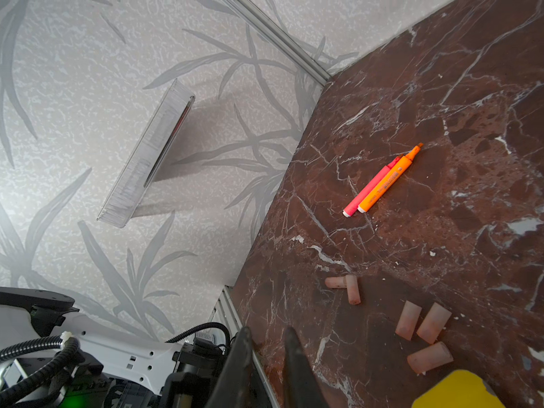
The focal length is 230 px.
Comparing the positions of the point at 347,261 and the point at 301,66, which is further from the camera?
the point at 301,66

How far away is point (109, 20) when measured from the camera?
22.16 inches

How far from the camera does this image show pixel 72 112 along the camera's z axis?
553 mm

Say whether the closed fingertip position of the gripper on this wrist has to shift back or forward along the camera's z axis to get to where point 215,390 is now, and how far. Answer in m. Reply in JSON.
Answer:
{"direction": "back", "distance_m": 0.031}

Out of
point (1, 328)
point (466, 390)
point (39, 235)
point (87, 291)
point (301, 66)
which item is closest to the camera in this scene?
point (466, 390)

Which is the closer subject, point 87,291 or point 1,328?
point 1,328

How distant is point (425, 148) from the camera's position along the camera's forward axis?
33.8 cm

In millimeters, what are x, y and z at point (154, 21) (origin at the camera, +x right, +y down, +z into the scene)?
(-309, -451, 599)

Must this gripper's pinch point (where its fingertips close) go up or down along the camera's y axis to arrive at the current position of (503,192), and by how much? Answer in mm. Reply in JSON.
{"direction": "up", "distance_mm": 62}

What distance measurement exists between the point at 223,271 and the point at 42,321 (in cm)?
45.2

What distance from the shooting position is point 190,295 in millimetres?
715

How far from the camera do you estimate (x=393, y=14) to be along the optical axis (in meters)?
0.522

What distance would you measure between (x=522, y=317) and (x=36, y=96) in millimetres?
889

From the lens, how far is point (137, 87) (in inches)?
23.66

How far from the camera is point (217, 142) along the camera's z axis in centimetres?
69.5

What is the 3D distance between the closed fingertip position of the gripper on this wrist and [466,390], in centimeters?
20.3

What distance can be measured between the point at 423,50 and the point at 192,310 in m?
0.837

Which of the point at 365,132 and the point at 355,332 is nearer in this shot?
the point at 355,332

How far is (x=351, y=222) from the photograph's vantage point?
400 millimetres

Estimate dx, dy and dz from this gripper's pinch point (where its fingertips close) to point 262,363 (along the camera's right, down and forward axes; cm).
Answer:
(-1.4, 23.4, 34.2)

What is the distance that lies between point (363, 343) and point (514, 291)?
0.160 meters

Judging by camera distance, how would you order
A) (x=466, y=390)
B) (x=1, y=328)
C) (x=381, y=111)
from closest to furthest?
(x=466, y=390) < (x=1, y=328) < (x=381, y=111)

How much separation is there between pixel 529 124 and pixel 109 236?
2.675ft

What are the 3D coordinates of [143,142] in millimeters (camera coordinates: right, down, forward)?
(-300, -134, 527)

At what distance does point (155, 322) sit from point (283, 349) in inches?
18.70

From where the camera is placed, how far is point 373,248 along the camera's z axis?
341 millimetres

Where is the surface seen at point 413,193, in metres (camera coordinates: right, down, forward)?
(0.195, -0.013, 0.323)
